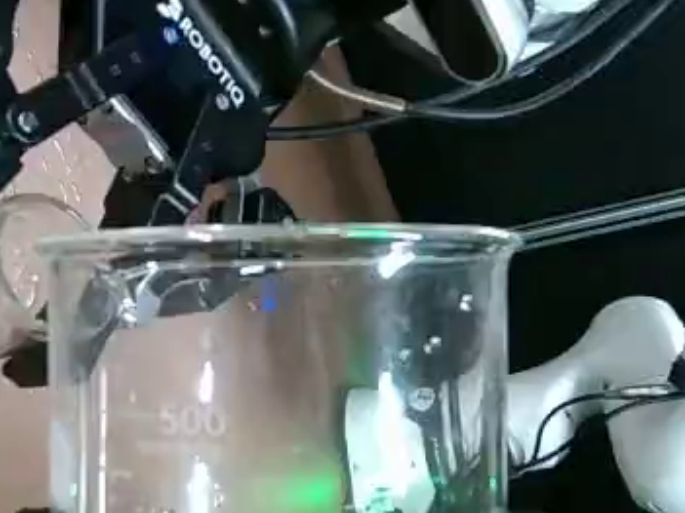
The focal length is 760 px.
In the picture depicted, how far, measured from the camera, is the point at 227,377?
0.379ft

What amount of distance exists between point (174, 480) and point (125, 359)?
2.0cm

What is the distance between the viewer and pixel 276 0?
23.6 cm

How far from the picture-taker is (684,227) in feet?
4.63

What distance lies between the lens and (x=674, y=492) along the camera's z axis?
63.2 centimetres

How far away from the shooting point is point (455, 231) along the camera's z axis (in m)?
0.12

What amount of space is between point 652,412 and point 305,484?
2.035 ft

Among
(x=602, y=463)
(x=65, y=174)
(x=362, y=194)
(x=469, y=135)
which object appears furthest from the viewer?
(x=469, y=135)

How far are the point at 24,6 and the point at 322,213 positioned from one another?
1.915ft

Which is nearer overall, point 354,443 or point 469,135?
point 354,443

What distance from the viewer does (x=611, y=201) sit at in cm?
145.4

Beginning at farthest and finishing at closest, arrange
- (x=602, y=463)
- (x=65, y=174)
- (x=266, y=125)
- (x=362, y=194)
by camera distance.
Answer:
(x=362, y=194), (x=602, y=463), (x=65, y=174), (x=266, y=125)

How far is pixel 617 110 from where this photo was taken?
1.36 metres

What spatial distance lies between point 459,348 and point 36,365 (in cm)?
19.7

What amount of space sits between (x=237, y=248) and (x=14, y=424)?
0.32 meters

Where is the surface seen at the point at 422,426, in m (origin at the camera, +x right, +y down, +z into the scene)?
(0.013, 0.027, 0.121)

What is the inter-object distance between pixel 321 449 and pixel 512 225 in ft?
4.72

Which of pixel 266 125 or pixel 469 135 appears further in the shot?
pixel 469 135

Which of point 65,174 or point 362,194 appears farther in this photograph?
point 362,194

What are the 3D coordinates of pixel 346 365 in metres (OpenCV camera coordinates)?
(0.001, 0.017, 0.117)

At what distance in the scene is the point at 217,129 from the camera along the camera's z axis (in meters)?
0.23

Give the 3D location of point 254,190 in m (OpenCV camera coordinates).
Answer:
(-0.029, -0.022, 0.253)

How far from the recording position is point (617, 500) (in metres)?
0.97
